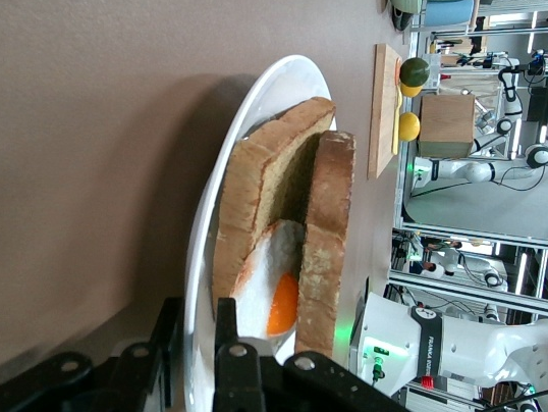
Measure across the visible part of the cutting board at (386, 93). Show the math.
True size ≈ 23.5 cm
Endpoints: (381, 172), (390, 47)
Apparent size = √((390 - 381)² + (172 - 47)²) = 125 px
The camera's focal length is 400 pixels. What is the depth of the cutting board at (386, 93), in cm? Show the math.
Distance from the camera = focal length × true size / apparent size = 400 × 23.5 / 125 = 75.2 cm
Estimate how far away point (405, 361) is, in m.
0.72
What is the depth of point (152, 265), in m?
0.16
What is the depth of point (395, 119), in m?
0.90
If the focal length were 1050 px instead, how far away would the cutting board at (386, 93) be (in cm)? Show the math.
Distance from the camera = focal length × true size / apparent size = 1050 × 23.5 / 125 = 197.4 cm
